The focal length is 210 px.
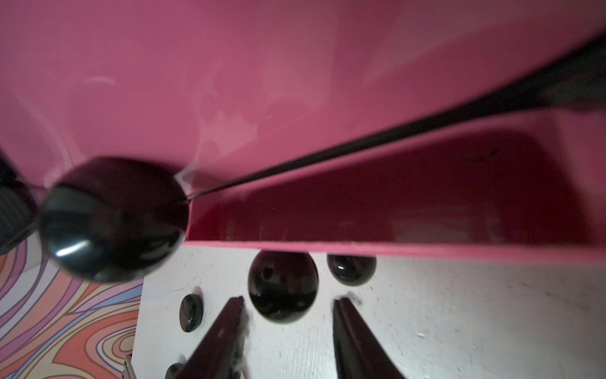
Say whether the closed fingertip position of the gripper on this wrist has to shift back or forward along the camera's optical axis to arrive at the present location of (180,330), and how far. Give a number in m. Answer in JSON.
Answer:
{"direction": "forward", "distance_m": 0.272}

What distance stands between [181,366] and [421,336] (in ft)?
1.201

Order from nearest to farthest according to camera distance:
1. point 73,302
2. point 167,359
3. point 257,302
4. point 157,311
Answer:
point 257,302 < point 167,359 < point 157,311 < point 73,302

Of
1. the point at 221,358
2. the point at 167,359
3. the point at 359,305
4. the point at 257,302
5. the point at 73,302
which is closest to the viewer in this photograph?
the point at 221,358

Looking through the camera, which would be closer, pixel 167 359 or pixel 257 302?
pixel 257 302

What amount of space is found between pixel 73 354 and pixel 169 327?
1.144ft

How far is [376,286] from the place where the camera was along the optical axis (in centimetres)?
15.6

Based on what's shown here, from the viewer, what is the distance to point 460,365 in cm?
11.9

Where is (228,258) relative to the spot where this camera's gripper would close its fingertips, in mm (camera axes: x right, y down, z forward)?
(-93, 41, 205)

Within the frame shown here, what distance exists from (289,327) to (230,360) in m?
0.149

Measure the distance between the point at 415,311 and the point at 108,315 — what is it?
74.5 cm

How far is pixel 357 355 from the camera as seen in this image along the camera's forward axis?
65 millimetres

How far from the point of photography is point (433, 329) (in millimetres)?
129

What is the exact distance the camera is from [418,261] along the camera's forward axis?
140mm

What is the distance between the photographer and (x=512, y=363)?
4.17 inches

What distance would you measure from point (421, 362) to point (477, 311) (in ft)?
0.148

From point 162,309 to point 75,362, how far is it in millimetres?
315

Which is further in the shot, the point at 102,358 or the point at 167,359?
the point at 102,358

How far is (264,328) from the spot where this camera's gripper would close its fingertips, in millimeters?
163

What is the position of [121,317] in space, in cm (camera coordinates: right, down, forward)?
(-46.7, 32.6, 57.5)

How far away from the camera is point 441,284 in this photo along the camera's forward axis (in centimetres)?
13.0

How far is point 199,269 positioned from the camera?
1.166 feet

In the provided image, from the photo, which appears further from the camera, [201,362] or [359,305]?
[359,305]

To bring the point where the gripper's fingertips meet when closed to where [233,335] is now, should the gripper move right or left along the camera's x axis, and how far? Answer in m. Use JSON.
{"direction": "left", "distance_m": 0.022}

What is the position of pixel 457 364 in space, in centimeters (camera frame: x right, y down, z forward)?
(9.3, 9.2, 11.9)

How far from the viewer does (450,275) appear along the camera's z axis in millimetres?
128

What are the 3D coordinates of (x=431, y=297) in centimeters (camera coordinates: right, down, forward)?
(8.7, 6.3, 13.2)
